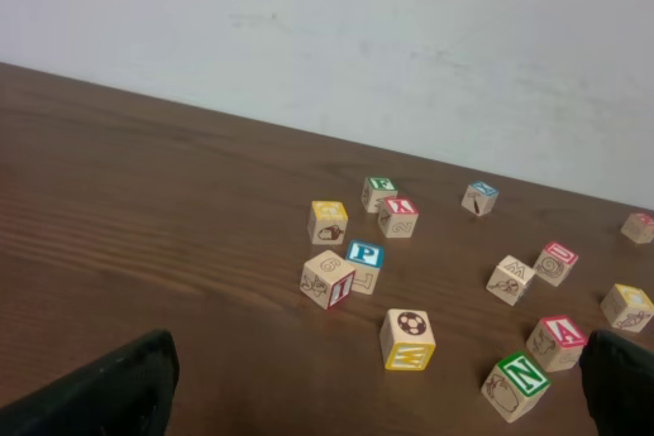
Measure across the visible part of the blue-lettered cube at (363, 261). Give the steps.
Physical size ≈ 4.0 cm
Edges: (357, 290), (368, 243)
Size in the image = √((368 − 357)² + (290 − 243)²) = 48 px
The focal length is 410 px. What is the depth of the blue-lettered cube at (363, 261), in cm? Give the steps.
Depth = focal length × physical size / size in the image = 410 × 4.0 / 48 = 34.2 cm
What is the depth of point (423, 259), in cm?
40.7
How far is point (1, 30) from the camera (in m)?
0.54
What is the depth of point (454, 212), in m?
0.50
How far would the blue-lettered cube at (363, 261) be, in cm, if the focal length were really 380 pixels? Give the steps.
Depth = focal length × physical size / size in the image = 380 × 4.0 / 48 = 31.7 cm
